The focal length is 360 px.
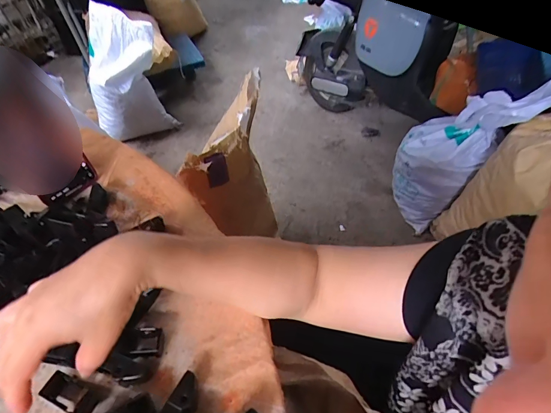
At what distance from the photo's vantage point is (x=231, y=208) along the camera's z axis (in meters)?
0.877

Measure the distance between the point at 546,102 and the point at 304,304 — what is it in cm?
122.2

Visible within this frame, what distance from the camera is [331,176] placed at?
1487 mm

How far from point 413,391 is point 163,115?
4.417 ft

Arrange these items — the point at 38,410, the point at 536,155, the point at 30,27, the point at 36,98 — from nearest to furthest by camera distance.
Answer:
the point at 38,410, the point at 36,98, the point at 536,155, the point at 30,27

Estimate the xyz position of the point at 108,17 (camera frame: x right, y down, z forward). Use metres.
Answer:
(-0.534, -0.603, 1.119)

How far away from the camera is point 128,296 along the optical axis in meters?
0.249

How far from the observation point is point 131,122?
1388mm

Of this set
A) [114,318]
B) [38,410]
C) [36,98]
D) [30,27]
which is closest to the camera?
[114,318]

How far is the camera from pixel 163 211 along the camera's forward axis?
435 mm

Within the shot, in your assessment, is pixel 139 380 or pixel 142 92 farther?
pixel 142 92

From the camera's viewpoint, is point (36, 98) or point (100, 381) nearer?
point (100, 381)

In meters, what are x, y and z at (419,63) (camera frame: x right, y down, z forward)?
(0.867, -0.867, 2.199)

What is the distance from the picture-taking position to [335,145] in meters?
1.604

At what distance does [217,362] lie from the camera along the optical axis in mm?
319

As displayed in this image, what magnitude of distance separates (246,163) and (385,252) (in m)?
0.546

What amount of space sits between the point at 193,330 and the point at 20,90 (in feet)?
1.077

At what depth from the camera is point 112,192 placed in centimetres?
44.7

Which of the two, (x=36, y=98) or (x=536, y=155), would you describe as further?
(x=536, y=155)

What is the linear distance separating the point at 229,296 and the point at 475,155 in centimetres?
129.9

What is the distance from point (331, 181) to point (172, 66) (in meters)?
0.777

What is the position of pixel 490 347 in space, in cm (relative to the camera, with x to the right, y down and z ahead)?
(15.4, 10.1, 26.0)

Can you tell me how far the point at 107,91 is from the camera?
1273mm
